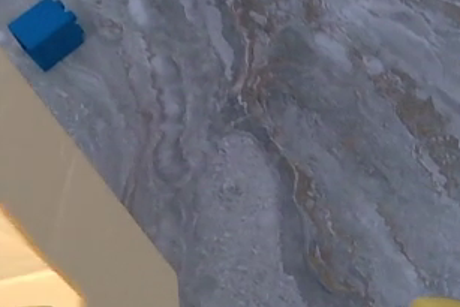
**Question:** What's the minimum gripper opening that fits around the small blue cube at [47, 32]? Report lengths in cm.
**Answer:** That'd be about 4.4cm.

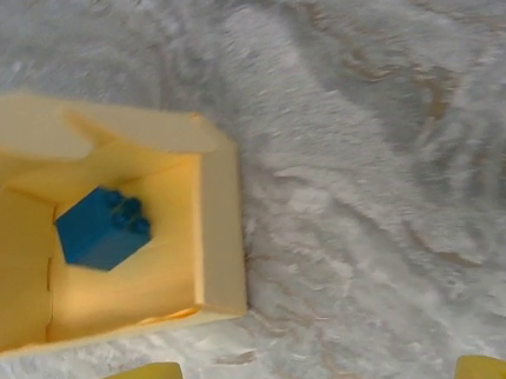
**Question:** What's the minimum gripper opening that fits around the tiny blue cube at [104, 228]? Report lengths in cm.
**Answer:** That'd be about 5.3cm.

